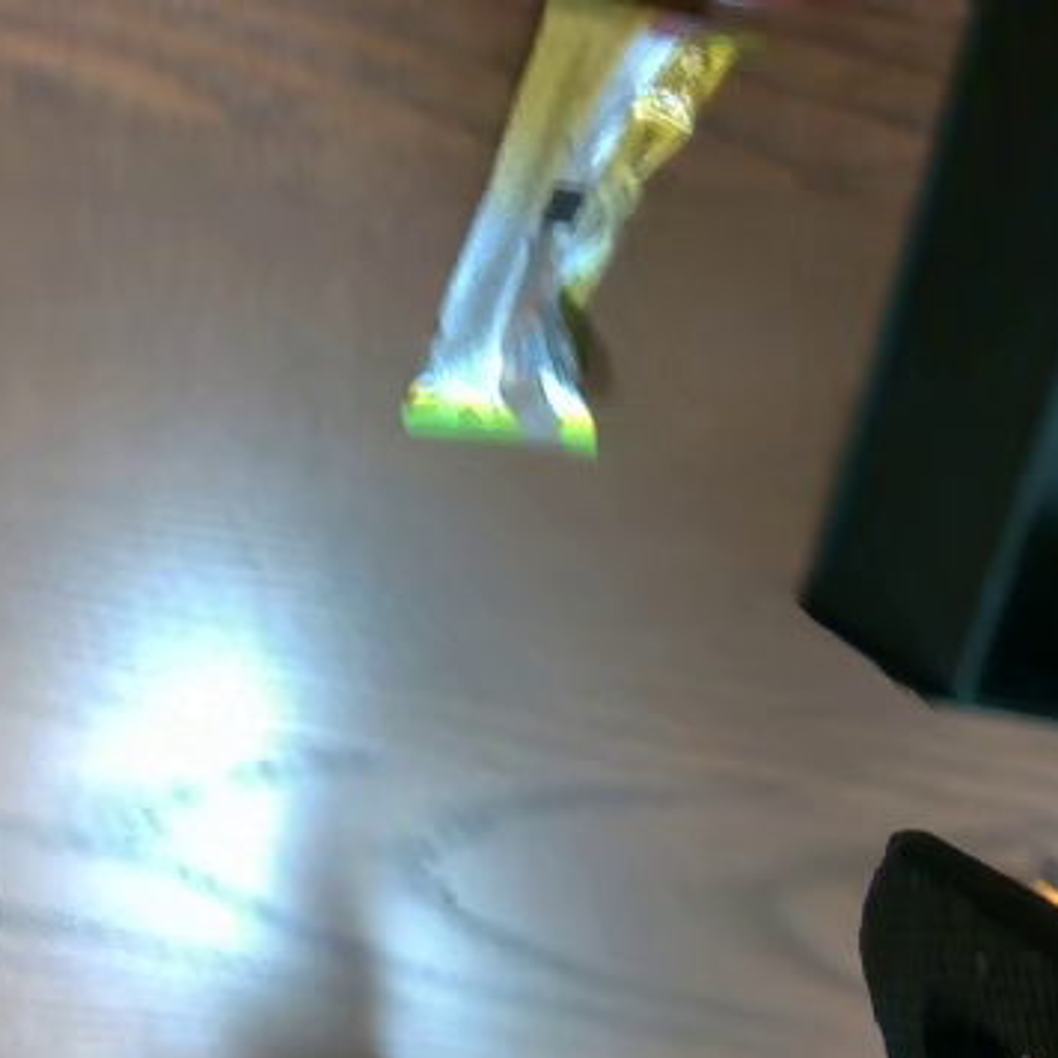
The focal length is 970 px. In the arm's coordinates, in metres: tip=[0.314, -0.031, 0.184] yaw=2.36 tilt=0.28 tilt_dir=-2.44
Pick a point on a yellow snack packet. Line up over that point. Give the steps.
Yellow snack packet: at (625, 72)
Spot straight below the gripper: (398, 532)
Error right in the image ≈ 0.055 m
Error up in the image ≈ 0.119 m
Image right, in the arm's axes = (cos(yaw), sin(yaw)) = (cos(2.36), sin(2.36)) = (-0.710, 0.704)
Image up, in the arm's axes = (-sin(yaw), cos(yaw)) = (-0.704, -0.710)
Move = error right × image right + error up × image up = 0.055 × (-0.710, 0.704) + 0.119 × (-0.704, -0.710) = (-0.123, -0.046) m
Goal = tip + move = (0.314, -0.031) + (-0.123, -0.046) = (0.191, -0.077) m
Length of the move = √((-0.123)² + (-0.046)²) = 0.131 m
Already lined up (within 0.02 m)? 0.131 ≥ 0.02, so no
